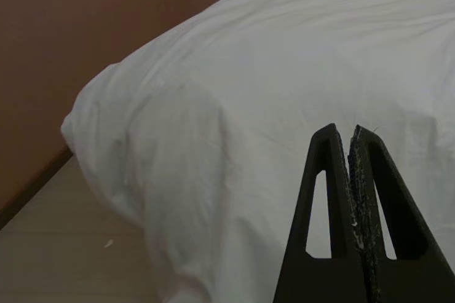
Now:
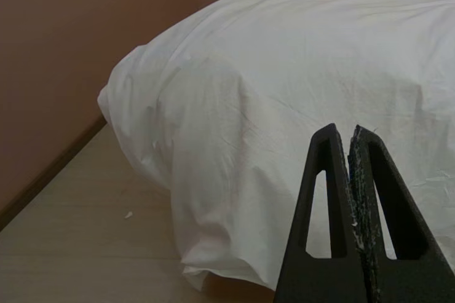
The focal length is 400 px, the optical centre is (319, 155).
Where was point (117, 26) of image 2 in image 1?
[102, 34]
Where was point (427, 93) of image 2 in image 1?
[442, 127]
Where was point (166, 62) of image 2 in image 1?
[137, 88]
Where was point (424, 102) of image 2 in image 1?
[439, 138]
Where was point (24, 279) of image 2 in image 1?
out of view
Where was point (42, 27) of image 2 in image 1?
[16, 38]
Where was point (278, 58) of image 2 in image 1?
[265, 84]
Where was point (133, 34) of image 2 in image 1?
[120, 42]
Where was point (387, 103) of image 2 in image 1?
[395, 139]
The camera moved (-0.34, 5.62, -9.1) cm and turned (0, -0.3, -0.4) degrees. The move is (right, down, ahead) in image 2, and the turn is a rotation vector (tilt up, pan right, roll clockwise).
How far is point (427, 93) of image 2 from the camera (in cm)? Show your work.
Match in image 1: (442, 127)
Lens distortion: small
With the camera's turn undone = (442, 127) rotated by (0, 0.3, 0.4) degrees = (444, 128)
Disparity in y = 128 - 93 = 35 px
Pixels from centre = 128 - 155 = -27 px
Depth = (focal length · move down - pixels from centre · move ahead) / disparity = (400 · 5.62 - (-27) · (-9.1)) / 35 = (2248 - 245.7) / 35 = 2002.3 / 35 = 57.2 cm
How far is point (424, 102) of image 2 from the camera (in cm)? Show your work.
Match in image 1: (439, 138)
Lens distortion: small
With the camera's turn undone = (439, 138) rotated by (0, 0.3, 0.4) degrees = (441, 139)
Disparity in y = 139 - 102 = 37 px
Pixels from centre = 139 - 155 = -16 px
Depth = (focal length · move down - pixels from centre · move ahead) / disparity = (400 · 5.62 - (-16) · (-9.1)) / 37 = (2248 - 145.6) / 37 = 2102.4 / 37 = 56.8 cm
